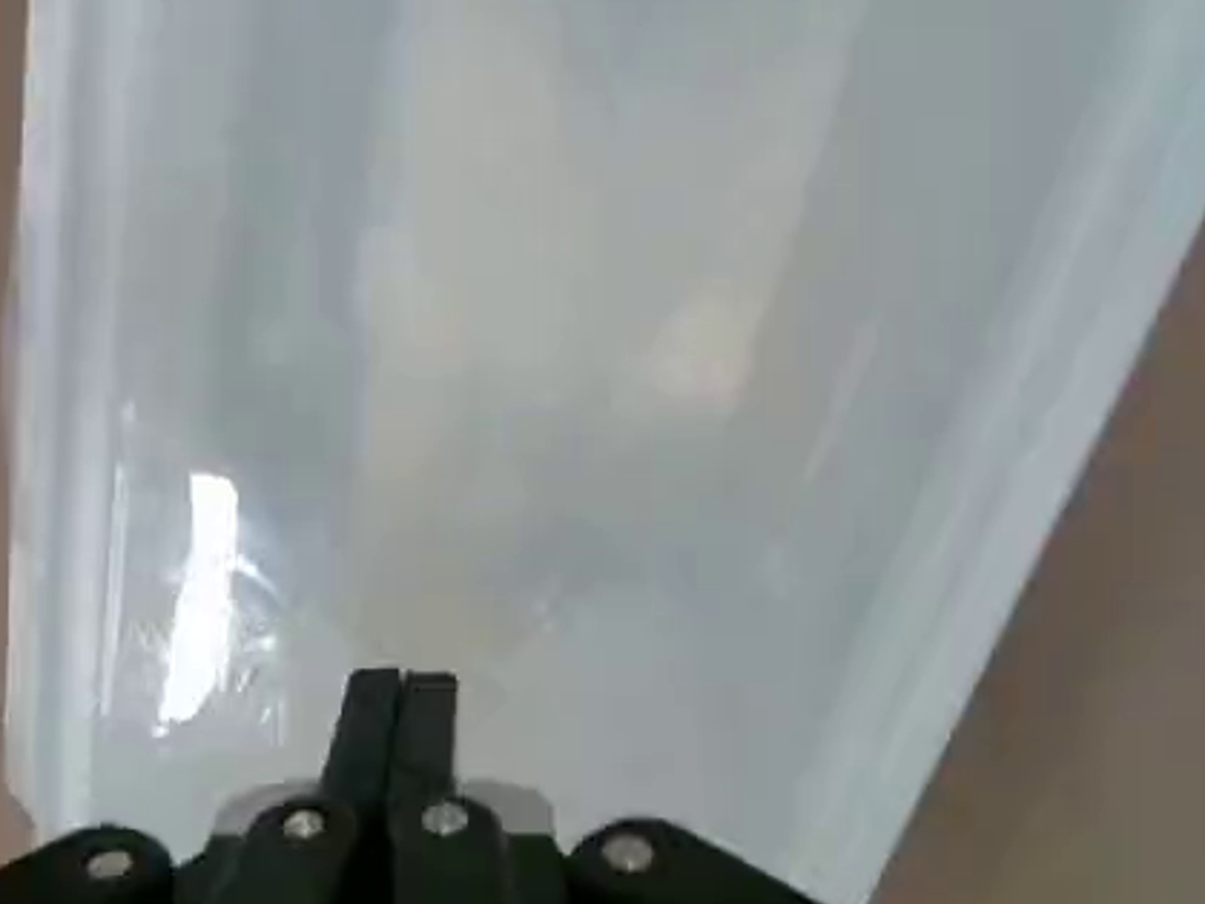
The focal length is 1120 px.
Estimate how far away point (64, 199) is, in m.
0.259
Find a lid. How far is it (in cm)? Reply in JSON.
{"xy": [641, 271], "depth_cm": 26.3}
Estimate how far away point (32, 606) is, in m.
0.296
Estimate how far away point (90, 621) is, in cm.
29.7
